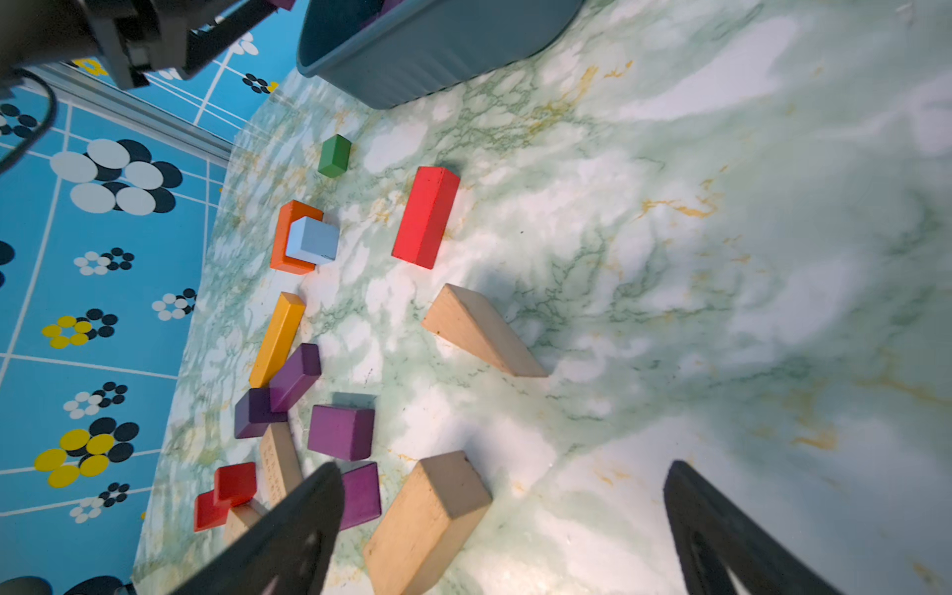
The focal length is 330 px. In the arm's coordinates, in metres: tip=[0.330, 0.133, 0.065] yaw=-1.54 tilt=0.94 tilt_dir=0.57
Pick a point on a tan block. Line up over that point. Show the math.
Tan block: at (441, 505)
Going straight down, the gripper lands at: (573, 457)
Gap right in the picture ≈ -0.047 m
Gap up in the picture ≈ -0.019 m
Picture right, in the arm's axes = (cos(yaw), sin(yaw)) = (cos(-1.54), sin(-1.54)) = (0.031, -1.000)
Picture up, in the arm's axes = (-sin(yaw), cos(yaw)) = (1.000, 0.031)
Move = gap right * picture right + gap up * picture up = -0.047 * (0.031, -1.000) + (-0.019) * (1.000, 0.031) = (-0.020, 0.046) m
Target = tip + move = (0.330, 0.133) + (-0.020, 0.046) = (0.310, 0.179) m
Length of the move = sqrt((-0.020)^2 + 0.046^2) = 0.050 m
Already lined up (within 0.02 m)? 0.050 >= 0.02, so no
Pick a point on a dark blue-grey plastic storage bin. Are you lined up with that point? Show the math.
Dark blue-grey plastic storage bin: at (431, 44)
Going straight down, the gripper lands at: (573, 457)
Gap right in the picture ≈ -0.057 m
Gap up in the picture ≈ 0.209 m
Picture right, in the arm's axes = (cos(yaw), sin(yaw)) = (cos(-1.54), sin(-1.54)) = (0.031, -1.000)
Picture up, in the arm's axes = (-sin(yaw), cos(yaw)) = (1.000, 0.031)
Move = gap right * picture right + gap up * picture up = -0.057 * (0.031, -1.000) + 0.209 * (1.000, 0.031) = (0.207, 0.063) m
Target = tip + move = (0.330, 0.133) + (0.207, 0.063) = (0.537, 0.196) m
Length of the move = sqrt(0.207^2 + 0.063^2) = 0.216 m
Lined up (within 0.02 m)? 0.216 >= 0.02, so no
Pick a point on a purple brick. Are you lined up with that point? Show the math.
Purple brick: at (342, 428)
Going straight down, the gripper lands at: (573, 457)
Gap right in the picture ≈ -0.153 m
Gap up in the picture ≈ 0.004 m
Picture right, in the arm's axes = (cos(yaw), sin(yaw)) = (cos(-1.54), sin(-1.54)) = (0.031, -1.000)
Picture up, in the arm's axes = (-sin(yaw), cos(yaw)) = (1.000, 0.031)
Move = gap right * picture right + gap up * picture up = -0.153 * (0.031, -1.000) + 0.004 * (1.000, 0.031) = (-0.001, 0.153) m
Target = tip + move = (0.330, 0.133) + (-0.001, 0.153) = (0.329, 0.286) m
Length of the move = sqrt((-0.001)^2 + 0.153^2) = 0.153 m
Lined up (within 0.02 m)? 0.153 >= 0.02, so no
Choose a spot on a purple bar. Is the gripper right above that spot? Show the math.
Purple bar: at (299, 373)
Going straight down, the gripper lands at: (573, 457)
Gap right in the picture ≈ -0.225 m
Gap up in the picture ≈ 0.039 m
Picture right, in the arm's axes = (cos(yaw), sin(yaw)) = (cos(-1.54), sin(-1.54)) = (0.031, -1.000)
Picture up, in the arm's axes = (-sin(yaw), cos(yaw)) = (1.000, 0.031)
Move = gap right * picture right + gap up * picture up = -0.225 * (0.031, -1.000) + 0.039 * (1.000, 0.031) = (0.032, 0.226) m
Target = tip + move = (0.330, 0.133) + (0.032, 0.226) = (0.362, 0.359) m
Length of the move = sqrt(0.032^2 + 0.226^2) = 0.228 m
Lined up (within 0.02 m)? 0.228 >= 0.02, so no
